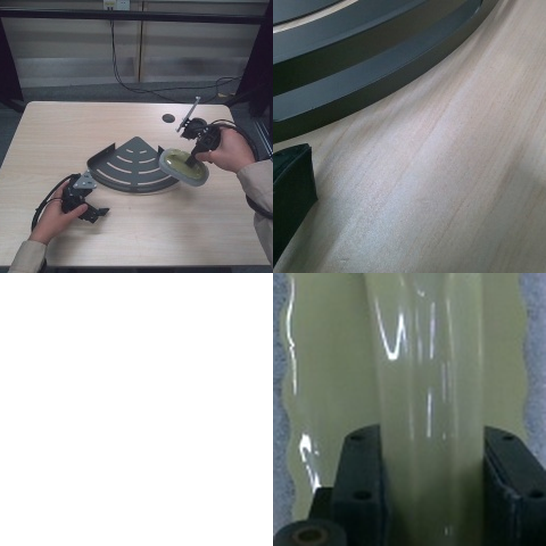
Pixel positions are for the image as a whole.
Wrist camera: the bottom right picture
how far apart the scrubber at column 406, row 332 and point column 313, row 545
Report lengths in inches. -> about 1.7 in
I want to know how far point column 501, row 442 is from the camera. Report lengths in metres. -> about 0.096 m
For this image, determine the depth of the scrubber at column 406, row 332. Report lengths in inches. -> about 3.5 in
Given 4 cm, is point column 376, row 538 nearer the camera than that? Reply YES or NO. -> NO
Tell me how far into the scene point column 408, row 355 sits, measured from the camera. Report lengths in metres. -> about 0.088 m
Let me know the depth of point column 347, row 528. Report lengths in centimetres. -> about 7.5 cm
